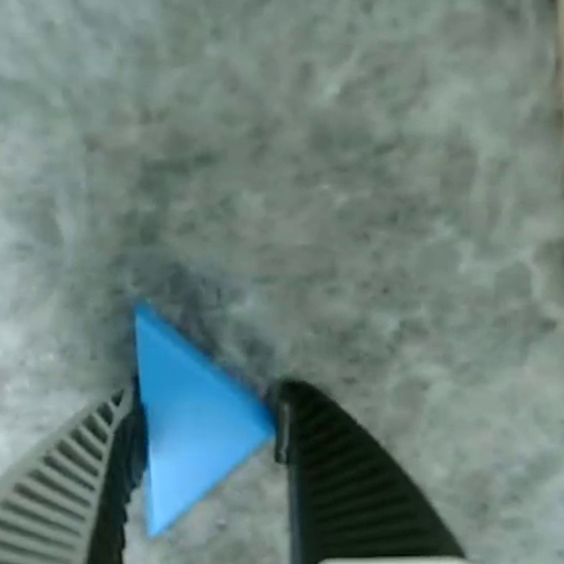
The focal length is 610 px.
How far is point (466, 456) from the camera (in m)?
0.14
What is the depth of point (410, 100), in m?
0.10
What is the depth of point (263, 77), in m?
0.10
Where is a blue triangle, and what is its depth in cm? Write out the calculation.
Location: (194, 424)
Edge pixels: (146, 420), (269, 412)
Size in pixels = √((269 − 146)² + (420 − 412)²) = 123 px
Real size ≈ 2.5 cm
Depth = focal length × real size ÷ size in pixels = 610 × 2.5 ÷ 123 = 12.4 cm
